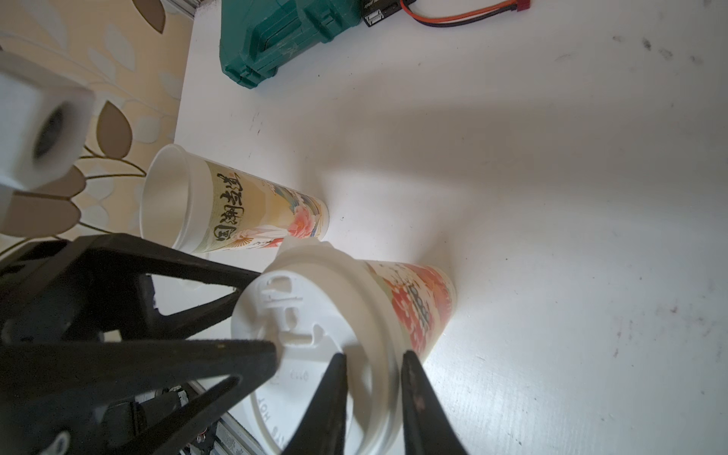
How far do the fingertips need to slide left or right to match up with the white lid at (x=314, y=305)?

Left by 2.4 cm

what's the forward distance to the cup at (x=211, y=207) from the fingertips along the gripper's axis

12.0 cm

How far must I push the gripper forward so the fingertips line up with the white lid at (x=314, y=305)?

2.0 cm

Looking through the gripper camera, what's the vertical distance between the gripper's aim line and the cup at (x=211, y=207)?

Up by 0.9 cm

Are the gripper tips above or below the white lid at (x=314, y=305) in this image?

Below

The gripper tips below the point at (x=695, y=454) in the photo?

No

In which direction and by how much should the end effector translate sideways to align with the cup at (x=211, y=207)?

Left by 12.7 cm

